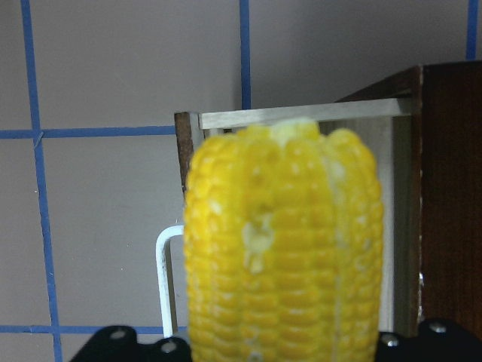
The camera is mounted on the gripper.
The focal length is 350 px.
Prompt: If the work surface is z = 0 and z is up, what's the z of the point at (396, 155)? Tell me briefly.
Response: The point at (396, 155) is 12.6 centimeters above the work surface.

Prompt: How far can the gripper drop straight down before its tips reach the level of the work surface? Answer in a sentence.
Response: To bring its tips level with the work surface, the hand must descend 24.2 centimeters.

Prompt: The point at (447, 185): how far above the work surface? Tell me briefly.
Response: The point at (447, 185) is 21.3 centimeters above the work surface.

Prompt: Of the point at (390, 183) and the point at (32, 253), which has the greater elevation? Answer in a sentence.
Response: Of the point at (390, 183) and the point at (32, 253), the point at (390, 183) is higher.

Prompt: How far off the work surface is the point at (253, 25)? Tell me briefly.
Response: The point at (253, 25) is 0.0 centimeters above the work surface.

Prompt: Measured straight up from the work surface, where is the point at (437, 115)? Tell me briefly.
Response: The point at (437, 115) is 21.2 centimeters above the work surface.

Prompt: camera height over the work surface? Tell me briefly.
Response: The lens's height over the work surface is 39.4 centimeters.

